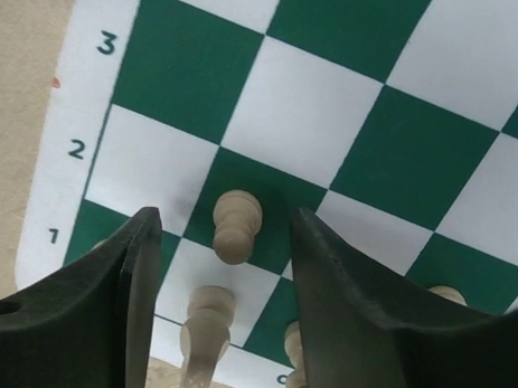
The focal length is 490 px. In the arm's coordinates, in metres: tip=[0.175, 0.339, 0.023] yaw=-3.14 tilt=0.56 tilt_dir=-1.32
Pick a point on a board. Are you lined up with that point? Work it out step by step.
Board: at (397, 58)
Where the gripper would land: (226, 213)
Offset right in the picture ≈ 0.047 m
Offset up in the picture ≈ 0.048 m
Picture right, in the arm's axes = (cos(yaw), sin(yaw)) = (cos(-3.14), sin(-3.14)) = (-1.000, -0.002)
Picture up, in the arm's axes = (-sin(yaw), cos(yaw)) = (0.002, -1.000)
Move = offset right × picture right + offset up × picture up = 0.047 × (-1.000, -0.002) + 0.048 × (0.002, -1.000) = (-0.047, -0.048) m
Target = tip + move = (0.175, 0.339) + (-0.047, -0.048) = (0.128, 0.291) m
Distance to move = √((-0.047)² + (-0.048)²) = 0.067 m
Lined up (within 0.02 m)? 0.067 ≥ 0.02, so no
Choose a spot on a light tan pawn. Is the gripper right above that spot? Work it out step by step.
Light tan pawn: at (236, 215)
Where the gripper would land: (226, 213)
Offset right in the picture ≈ 0.003 m
Offset up in the picture ≈ -0.001 m
Picture right, in the arm's axes = (cos(yaw), sin(yaw)) = (cos(-3.14), sin(-3.14)) = (-1.000, -0.002)
Picture up, in the arm's axes = (-sin(yaw), cos(yaw)) = (0.002, -1.000)
Move = offset right × picture right + offset up × picture up = 0.003 × (-1.000, -0.002) + (-0.001) × (0.002, -1.000) = (-0.003, 0.001) m
Target = tip + move = (0.175, 0.339) + (-0.003, 0.001) = (0.172, 0.340) m
Distance to move = √((-0.003)² + 0.001²) = 0.003 m
Lined up (within 0.02 m)? 0.003 < 0.02, so yes
